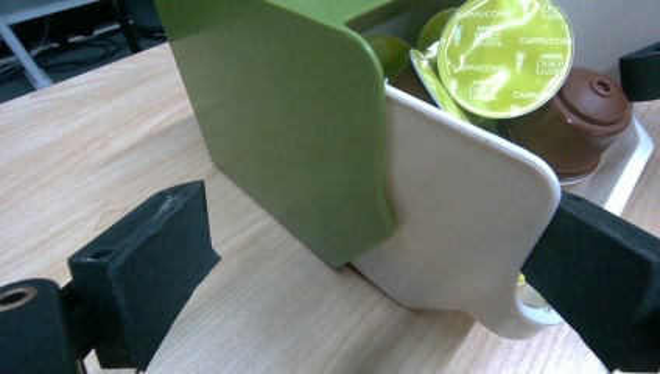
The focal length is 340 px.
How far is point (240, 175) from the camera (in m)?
0.21
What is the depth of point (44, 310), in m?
0.05
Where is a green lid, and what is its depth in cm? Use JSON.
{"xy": [505, 58], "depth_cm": 13.2}
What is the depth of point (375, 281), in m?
0.17
